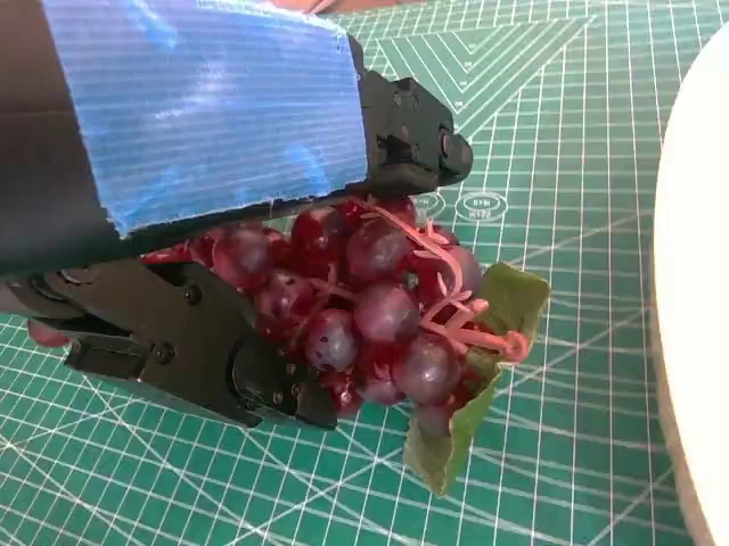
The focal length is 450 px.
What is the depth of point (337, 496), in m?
0.137
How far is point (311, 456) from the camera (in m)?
0.146
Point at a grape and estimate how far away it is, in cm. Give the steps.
Pixel: (365, 308)
Opposite edges: (358, 327), (411, 297)
Size in the image = √((411 - 358)² + (327 - 297)²) = 61 px
Real size ≈ 1.6 cm
Distance = focal length · real size / size in the image = 450 · 1.6 / 61 = 11.8 cm
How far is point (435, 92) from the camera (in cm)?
23.4
